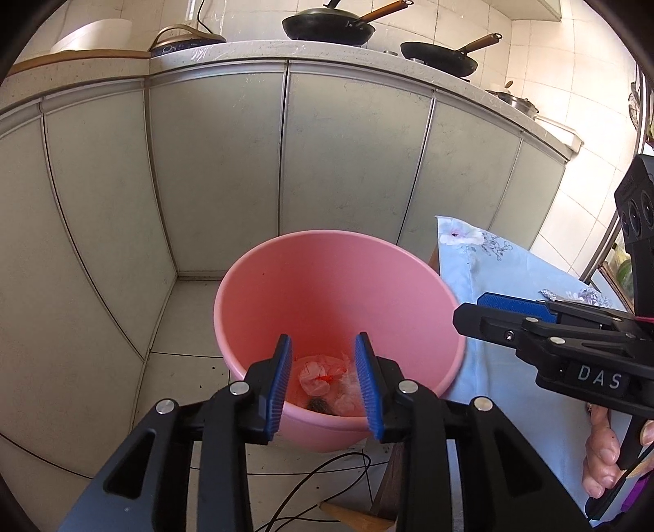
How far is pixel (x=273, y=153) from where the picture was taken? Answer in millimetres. 591
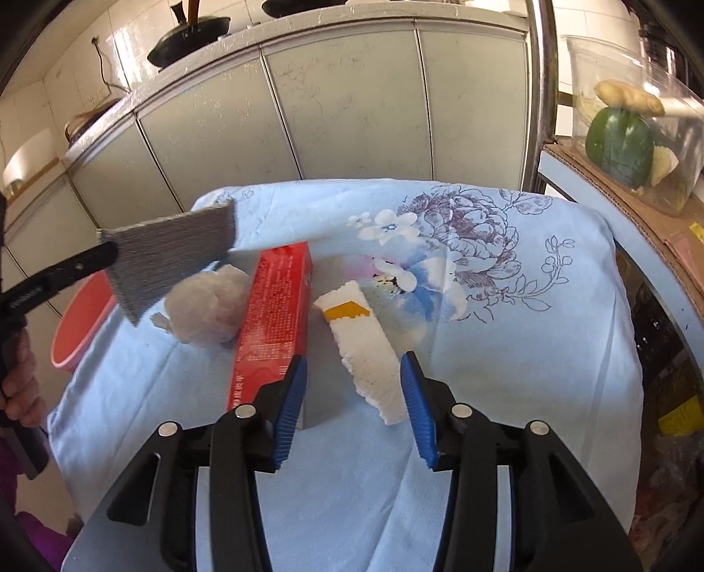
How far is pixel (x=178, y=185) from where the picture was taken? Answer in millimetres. 645
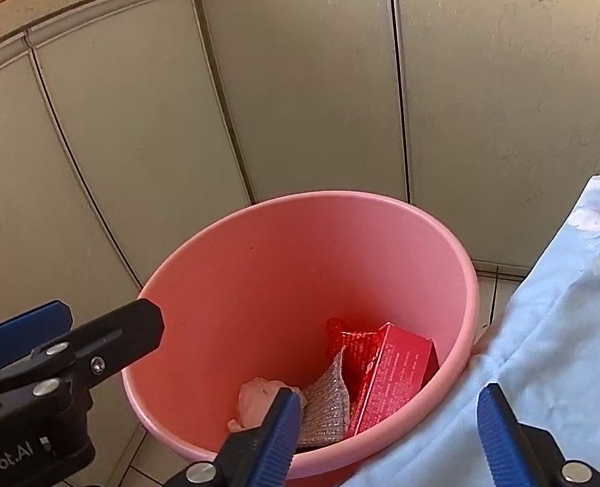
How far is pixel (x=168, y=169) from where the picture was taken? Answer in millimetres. 720
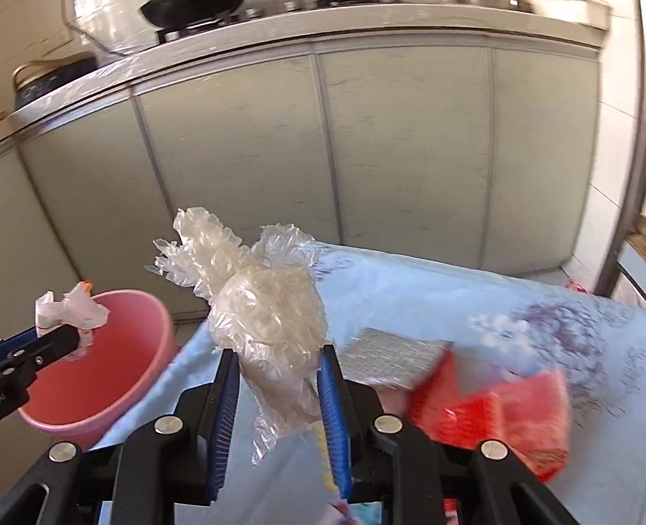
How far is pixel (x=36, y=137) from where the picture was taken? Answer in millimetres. 635
